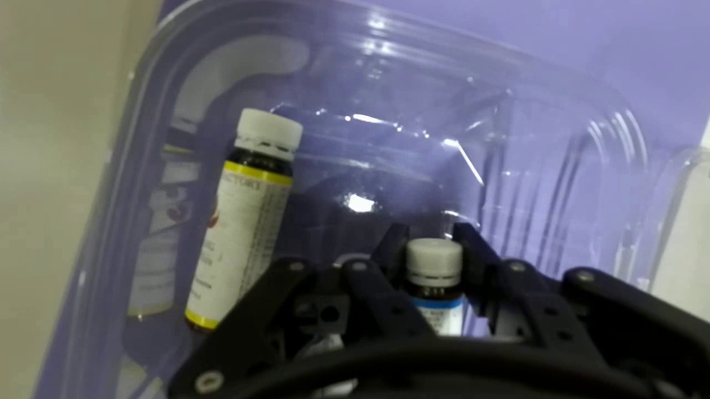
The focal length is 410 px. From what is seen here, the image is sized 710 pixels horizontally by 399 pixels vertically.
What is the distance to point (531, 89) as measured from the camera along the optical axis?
195mm

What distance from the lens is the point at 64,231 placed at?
146mm

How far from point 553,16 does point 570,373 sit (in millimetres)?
179

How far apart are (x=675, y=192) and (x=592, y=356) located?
19.9cm

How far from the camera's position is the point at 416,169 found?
182mm

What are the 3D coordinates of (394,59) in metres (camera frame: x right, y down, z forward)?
(0.016, -0.062, 0.175)

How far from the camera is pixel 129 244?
0.151m

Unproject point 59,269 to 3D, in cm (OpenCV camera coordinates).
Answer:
(-10.7, 2.4, 14.6)

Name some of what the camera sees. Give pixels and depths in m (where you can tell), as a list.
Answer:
- clear plastic box (388, 22)
- bottle (435, 260): 0.144 m

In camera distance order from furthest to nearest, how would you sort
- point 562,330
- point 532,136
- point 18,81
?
1. point 532,136
2. point 18,81
3. point 562,330

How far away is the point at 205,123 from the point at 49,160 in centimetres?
5.4

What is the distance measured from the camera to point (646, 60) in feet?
0.699

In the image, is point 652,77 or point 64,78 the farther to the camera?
point 652,77

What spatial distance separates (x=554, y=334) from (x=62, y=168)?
163 millimetres

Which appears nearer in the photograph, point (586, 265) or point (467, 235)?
point (467, 235)

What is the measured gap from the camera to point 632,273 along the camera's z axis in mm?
223

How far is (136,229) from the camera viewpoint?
15.1cm

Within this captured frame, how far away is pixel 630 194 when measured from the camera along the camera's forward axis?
0.714 ft
